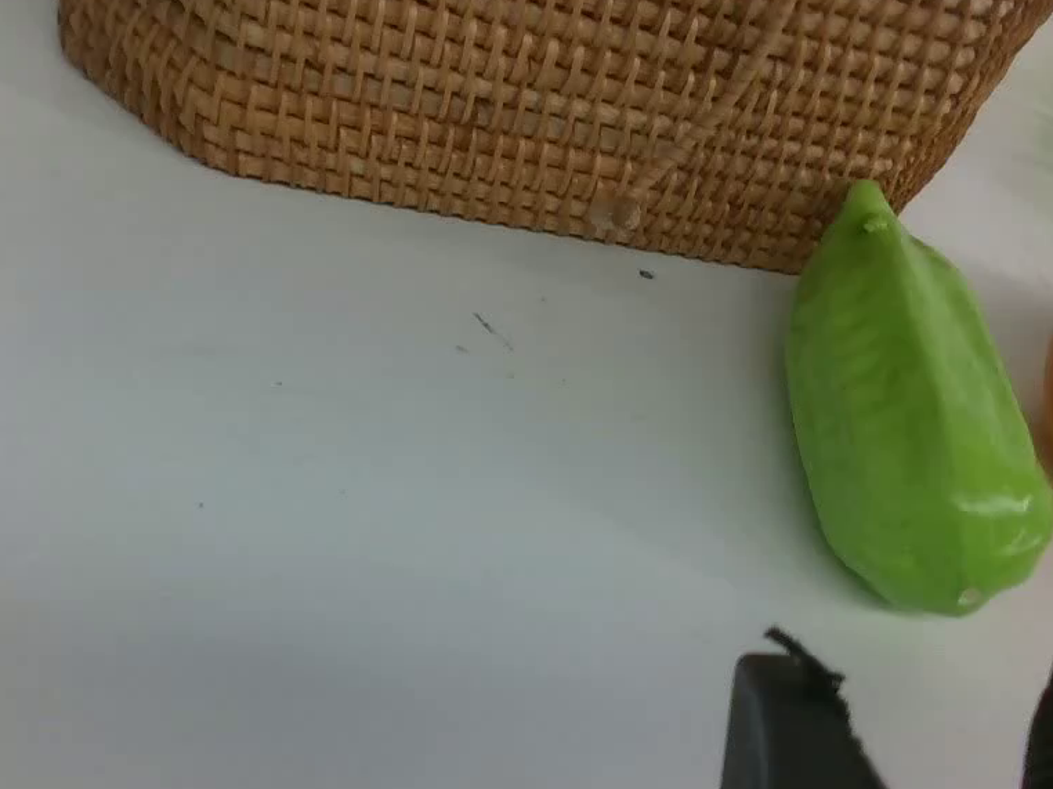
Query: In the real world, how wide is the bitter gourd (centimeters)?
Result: 4.9
